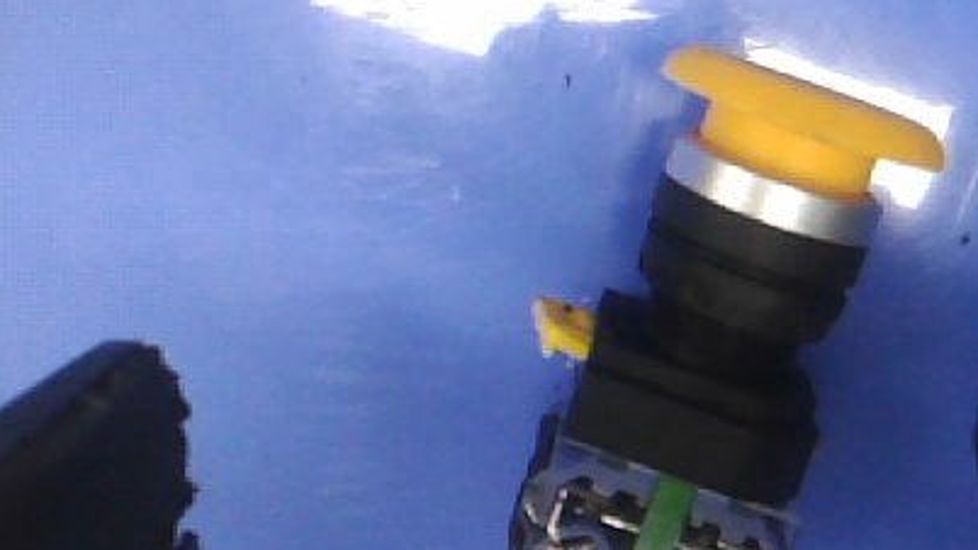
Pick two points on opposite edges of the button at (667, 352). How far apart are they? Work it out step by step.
Physical size ~ 4.2 cm
Opposite edges: (535, 306), (815, 404)
Size in pixels = sqrt((815 - 535)**2 + (404 - 306)**2) = 297 px
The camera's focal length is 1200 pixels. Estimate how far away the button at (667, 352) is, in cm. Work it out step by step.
Depth = focal length * physical size / size in pixels = 1200 * 4.2 / 297 = 17.0 cm
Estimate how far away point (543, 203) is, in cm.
18.3
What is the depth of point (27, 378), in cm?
19.1
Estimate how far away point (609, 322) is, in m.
0.170
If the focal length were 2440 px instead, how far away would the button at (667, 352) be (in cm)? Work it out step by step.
Depth = focal length * physical size / size in pixels = 2440 * 4.2 / 297 = 34.5 cm
